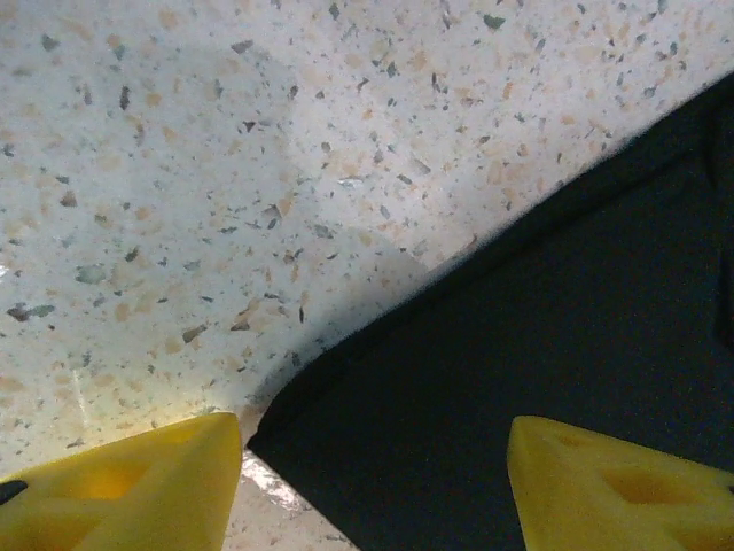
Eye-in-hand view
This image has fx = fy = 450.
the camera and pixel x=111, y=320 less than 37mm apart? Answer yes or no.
No

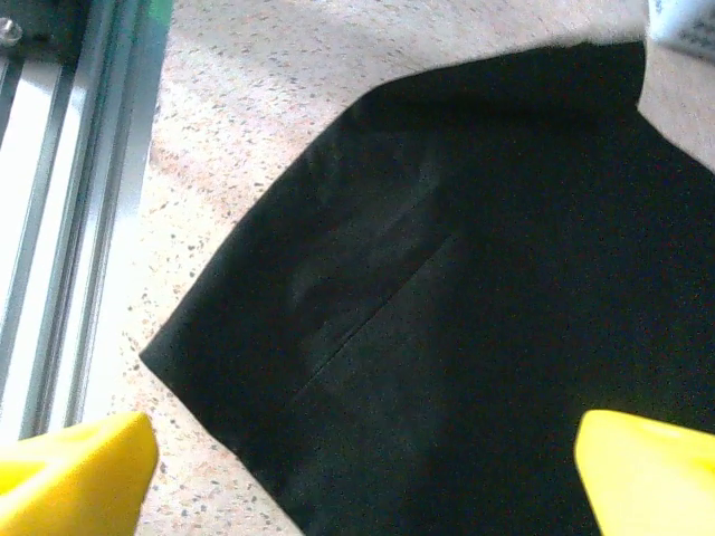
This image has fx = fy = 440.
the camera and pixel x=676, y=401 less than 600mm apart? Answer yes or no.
Yes

